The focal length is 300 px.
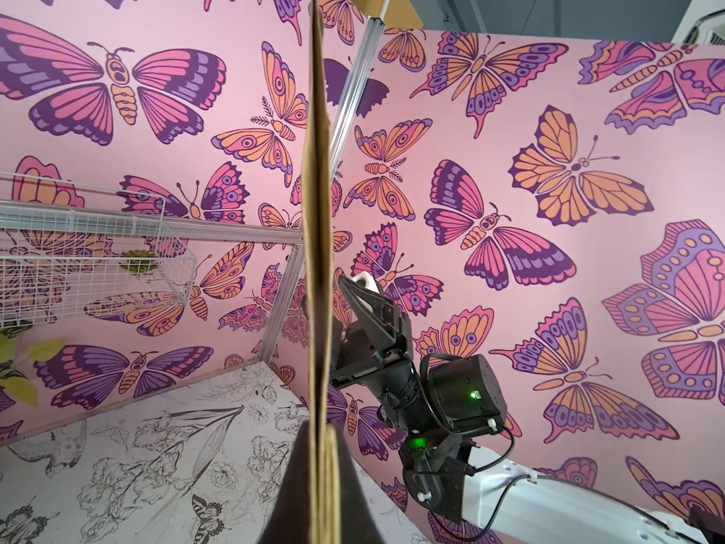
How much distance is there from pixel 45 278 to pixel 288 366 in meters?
0.653

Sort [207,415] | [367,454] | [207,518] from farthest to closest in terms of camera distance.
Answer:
[367,454], [207,415], [207,518]

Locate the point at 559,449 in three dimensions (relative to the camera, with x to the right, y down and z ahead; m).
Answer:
(0.347, 0.299, 0.608)

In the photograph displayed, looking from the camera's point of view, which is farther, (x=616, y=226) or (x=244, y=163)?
(x=244, y=163)

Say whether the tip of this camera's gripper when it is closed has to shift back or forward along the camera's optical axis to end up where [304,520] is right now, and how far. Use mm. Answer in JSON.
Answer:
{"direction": "back", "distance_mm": 35}

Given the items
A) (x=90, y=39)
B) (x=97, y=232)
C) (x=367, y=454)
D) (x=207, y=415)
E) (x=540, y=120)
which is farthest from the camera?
(x=367, y=454)

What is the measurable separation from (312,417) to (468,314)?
0.634m

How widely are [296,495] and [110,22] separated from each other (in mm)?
597

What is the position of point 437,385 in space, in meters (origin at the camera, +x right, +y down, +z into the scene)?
(0.079, 0.115, 0.348)

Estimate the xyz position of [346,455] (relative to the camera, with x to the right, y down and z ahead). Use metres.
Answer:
(-0.005, 0.046, 0.083)

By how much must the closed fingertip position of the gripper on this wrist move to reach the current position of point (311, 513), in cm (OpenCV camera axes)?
(0.3, -0.3, -3.3)

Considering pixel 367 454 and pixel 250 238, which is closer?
pixel 250 238

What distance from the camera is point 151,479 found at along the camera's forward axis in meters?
0.520

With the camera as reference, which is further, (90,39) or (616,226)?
(616,226)

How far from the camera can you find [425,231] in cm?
72.2

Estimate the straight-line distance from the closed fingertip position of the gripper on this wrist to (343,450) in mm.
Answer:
16

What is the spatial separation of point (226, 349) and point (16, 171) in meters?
0.602

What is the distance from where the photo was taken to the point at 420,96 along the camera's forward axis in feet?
2.360

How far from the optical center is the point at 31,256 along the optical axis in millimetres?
407

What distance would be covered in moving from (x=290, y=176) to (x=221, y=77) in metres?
0.267

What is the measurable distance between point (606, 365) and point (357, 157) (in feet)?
2.106

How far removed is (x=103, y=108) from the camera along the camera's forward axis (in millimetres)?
411

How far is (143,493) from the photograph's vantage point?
1.629 ft

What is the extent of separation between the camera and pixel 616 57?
55.9 cm

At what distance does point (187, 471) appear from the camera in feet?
1.843

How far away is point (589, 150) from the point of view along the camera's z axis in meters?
0.579

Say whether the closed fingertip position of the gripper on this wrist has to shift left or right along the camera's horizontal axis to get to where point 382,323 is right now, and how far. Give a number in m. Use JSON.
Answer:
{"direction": "right", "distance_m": 0.031}
